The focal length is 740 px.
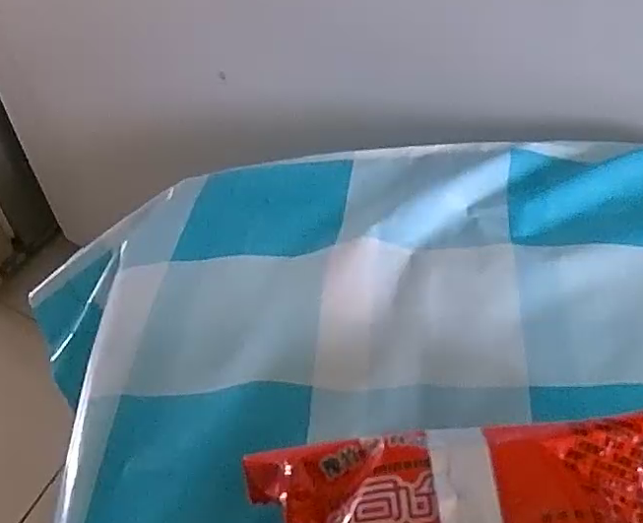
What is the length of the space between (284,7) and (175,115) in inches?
5.00

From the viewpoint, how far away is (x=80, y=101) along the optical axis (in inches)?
18.97

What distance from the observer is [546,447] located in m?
0.13

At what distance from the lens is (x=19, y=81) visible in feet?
1.67

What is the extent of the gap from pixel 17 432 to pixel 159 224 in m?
0.38

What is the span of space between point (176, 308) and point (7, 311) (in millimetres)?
493

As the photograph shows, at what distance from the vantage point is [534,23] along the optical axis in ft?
0.88

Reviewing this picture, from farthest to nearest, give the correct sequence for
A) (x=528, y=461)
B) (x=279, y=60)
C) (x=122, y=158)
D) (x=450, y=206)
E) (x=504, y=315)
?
(x=122, y=158) > (x=279, y=60) > (x=450, y=206) > (x=504, y=315) > (x=528, y=461)

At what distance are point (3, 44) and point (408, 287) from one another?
41.4 centimetres

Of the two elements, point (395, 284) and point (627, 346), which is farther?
point (395, 284)

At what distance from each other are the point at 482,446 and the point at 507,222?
115mm

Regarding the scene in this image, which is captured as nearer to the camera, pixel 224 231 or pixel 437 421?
pixel 437 421

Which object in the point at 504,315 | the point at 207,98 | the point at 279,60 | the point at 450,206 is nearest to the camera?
the point at 504,315

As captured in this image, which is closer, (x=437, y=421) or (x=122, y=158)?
(x=437, y=421)

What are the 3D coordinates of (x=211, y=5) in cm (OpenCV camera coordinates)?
(-5.8, -13.0, 35.3)

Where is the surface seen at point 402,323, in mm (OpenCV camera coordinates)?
(22, 17, 202)

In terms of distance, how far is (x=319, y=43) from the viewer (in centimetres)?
33.6

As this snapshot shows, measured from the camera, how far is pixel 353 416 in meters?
0.18

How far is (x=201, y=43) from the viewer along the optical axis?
0.38 m

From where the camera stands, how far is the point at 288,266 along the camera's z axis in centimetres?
22.7

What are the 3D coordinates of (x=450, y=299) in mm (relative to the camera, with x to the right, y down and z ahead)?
(36, 11, 206)

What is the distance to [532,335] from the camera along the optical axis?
0.633 ft

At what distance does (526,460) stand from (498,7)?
202 mm
